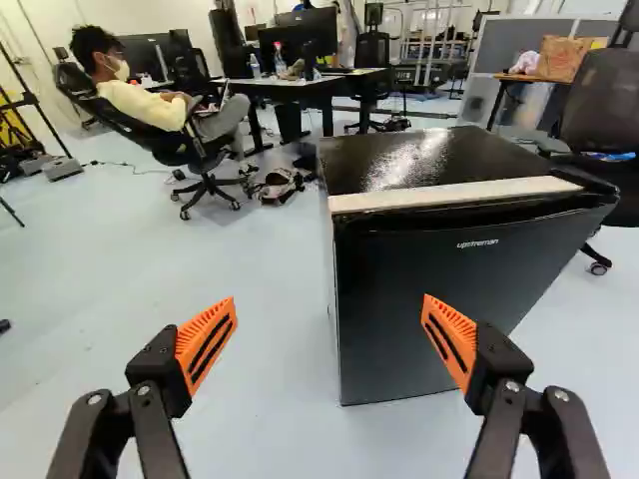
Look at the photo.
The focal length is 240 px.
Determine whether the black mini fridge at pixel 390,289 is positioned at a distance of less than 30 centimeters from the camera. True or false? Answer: false
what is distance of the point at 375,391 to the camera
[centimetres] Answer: 77.4 centimeters
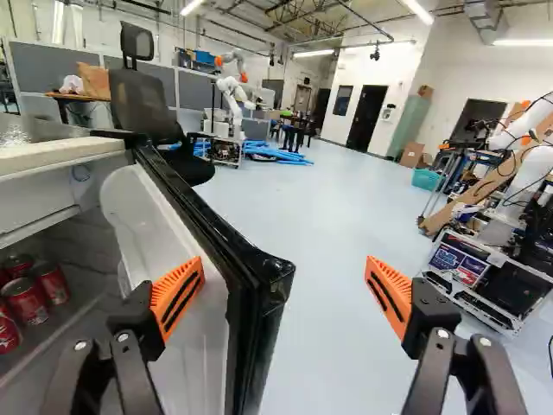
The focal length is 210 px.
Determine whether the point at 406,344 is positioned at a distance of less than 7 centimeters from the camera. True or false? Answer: false
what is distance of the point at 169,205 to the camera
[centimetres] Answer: 28.3 centimeters
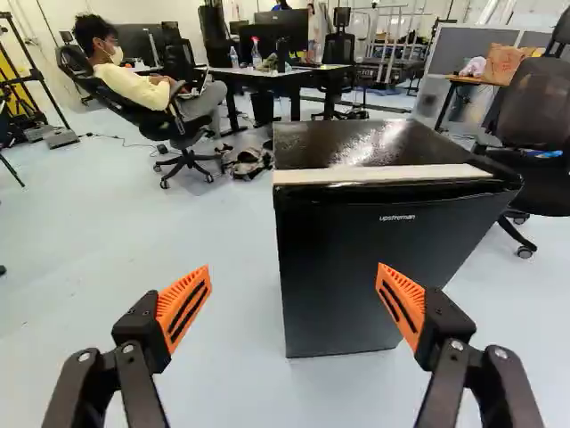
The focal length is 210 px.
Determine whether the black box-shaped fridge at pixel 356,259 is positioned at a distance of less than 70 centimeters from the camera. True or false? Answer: true
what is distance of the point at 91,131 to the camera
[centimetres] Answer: 332.0 centimeters
